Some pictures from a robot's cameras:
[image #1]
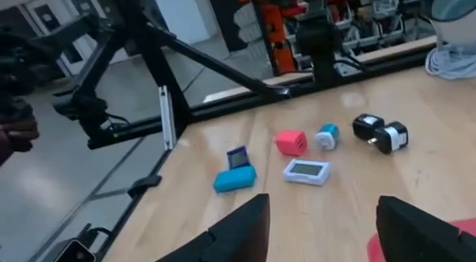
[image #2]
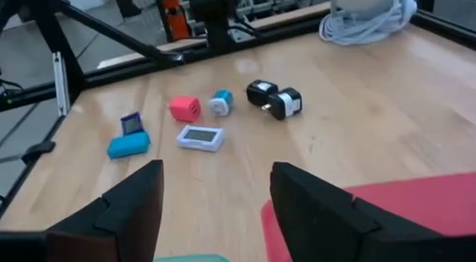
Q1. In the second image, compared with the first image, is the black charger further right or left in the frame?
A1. Left

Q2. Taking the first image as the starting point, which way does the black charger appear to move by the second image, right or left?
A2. Left

